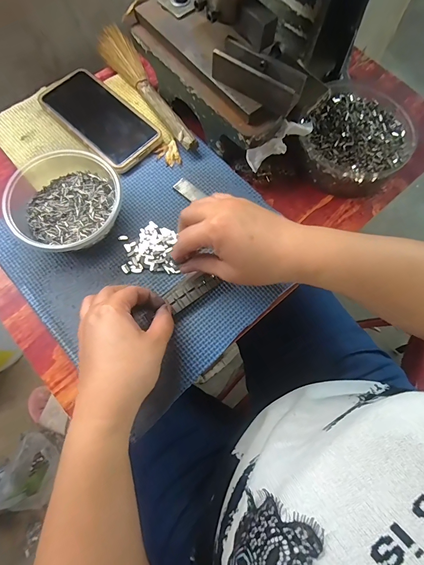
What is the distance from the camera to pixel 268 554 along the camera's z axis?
0.598 feet

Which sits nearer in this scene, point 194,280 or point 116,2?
point 194,280

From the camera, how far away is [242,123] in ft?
1.109

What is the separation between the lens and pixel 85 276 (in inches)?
13.77

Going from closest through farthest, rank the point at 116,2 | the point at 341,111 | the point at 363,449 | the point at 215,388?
1. the point at 363,449
2. the point at 341,111
3. the point at 116,2
4. the point at 215,388

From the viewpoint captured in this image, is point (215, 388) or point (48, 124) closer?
point (48, 124)

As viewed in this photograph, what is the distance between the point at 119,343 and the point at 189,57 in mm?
311

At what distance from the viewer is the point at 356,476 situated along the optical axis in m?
0.196

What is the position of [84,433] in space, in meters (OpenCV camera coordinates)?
(-0.089, 0.106, 0.227)

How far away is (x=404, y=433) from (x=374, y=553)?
65mm

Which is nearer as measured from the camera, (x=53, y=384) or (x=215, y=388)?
(x=53, y=384)

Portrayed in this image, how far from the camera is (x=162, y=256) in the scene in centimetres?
35.3

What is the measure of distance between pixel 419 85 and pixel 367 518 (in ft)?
6.613

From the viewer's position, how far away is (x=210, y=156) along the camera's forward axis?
40.4cm

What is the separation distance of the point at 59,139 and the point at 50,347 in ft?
0.838

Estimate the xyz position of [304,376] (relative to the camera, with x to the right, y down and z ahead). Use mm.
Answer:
(130, 132, 453)

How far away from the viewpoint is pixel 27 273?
349mm

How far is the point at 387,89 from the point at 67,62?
518 millimetres

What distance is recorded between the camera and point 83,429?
0.228m

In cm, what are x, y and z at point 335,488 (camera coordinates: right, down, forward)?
(7.5, 12.6, 19.7)

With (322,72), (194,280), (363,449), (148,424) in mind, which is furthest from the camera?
(322,72)

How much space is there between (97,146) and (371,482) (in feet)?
1.359

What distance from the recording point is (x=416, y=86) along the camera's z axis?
5.258 ft
